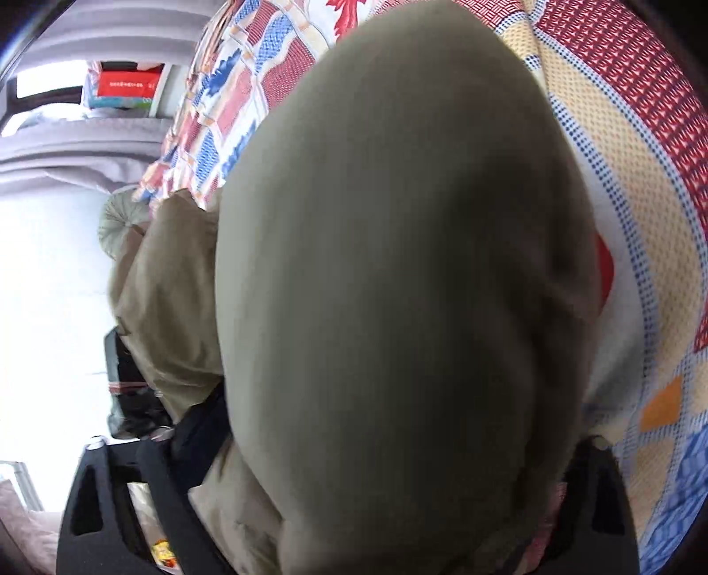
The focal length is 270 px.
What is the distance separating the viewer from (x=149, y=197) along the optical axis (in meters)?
0.846

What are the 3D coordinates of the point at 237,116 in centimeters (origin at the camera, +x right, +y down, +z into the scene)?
(-17.2, -29.4, 33.3)

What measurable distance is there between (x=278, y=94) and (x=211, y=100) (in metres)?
0.295

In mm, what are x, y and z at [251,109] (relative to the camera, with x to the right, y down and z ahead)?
(-134, -272, 295)

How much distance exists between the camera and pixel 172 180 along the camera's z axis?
2.069ft

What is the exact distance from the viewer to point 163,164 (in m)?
0.720

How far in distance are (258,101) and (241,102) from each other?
8.2 cm

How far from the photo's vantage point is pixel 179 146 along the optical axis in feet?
2.056

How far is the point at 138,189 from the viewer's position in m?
0.837

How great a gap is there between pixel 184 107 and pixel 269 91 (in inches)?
23.42

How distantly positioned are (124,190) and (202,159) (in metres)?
0.846

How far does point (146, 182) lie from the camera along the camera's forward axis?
2.593 feet

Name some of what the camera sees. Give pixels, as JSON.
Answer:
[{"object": "red box", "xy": [128, 84]}]

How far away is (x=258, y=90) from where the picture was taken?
27.5cm

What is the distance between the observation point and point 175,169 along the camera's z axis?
0.620m
